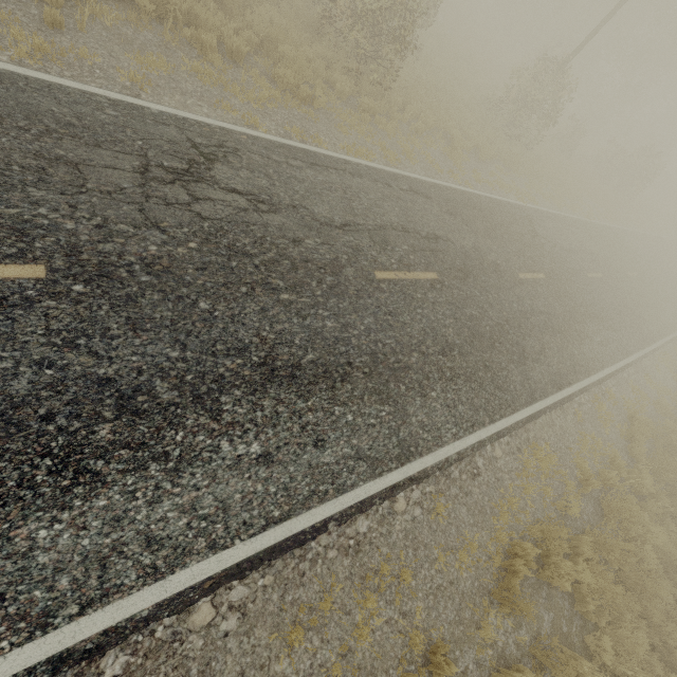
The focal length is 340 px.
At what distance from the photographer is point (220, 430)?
165 inches

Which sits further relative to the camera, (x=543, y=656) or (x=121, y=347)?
(x=543, y=656)

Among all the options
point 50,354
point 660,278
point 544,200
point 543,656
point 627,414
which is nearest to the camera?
point 50,354

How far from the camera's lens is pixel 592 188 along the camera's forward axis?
74.6ft

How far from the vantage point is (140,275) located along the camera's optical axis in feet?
14.6

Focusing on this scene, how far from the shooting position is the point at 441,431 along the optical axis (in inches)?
242

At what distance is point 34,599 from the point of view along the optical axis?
9.48 ft

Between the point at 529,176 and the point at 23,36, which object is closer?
the point at 23,36

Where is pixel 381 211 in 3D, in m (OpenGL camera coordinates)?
(1.04, 3.08, -8.18)

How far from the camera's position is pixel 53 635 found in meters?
2.87

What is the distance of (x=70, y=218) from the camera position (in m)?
4.32

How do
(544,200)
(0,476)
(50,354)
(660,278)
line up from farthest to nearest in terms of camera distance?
(660,278)
(544,200)
(50,354)
(0,476)

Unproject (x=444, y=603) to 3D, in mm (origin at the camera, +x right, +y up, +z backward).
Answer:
(1554, -3874, -4949)

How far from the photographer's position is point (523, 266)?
11016 mm

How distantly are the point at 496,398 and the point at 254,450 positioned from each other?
5.48 m

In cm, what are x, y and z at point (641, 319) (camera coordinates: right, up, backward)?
(1374, 84, -1534)

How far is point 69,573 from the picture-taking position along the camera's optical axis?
10.0ft

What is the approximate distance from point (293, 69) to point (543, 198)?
45.1 ft

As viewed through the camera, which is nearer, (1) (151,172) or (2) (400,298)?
(1) (151,172)

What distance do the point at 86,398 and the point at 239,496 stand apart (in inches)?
78.7

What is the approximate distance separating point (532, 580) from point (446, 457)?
262cm

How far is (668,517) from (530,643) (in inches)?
271

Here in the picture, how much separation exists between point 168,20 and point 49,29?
2.34m
